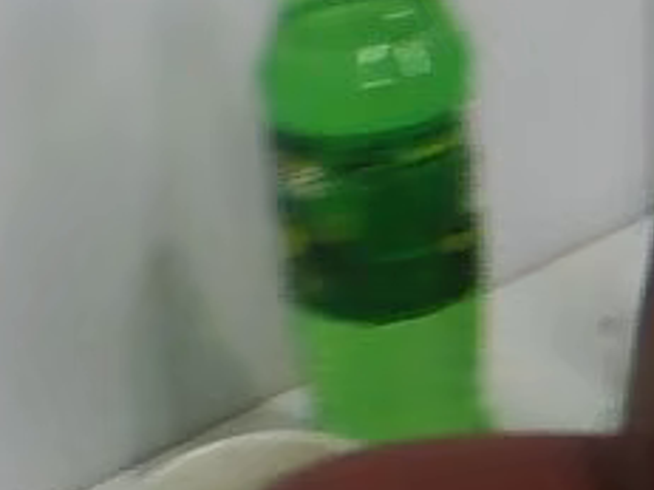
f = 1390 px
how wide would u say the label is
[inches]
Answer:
That'd be about 2.0 inches.
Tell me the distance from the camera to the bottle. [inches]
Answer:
I'd estimate 14.3 inches.
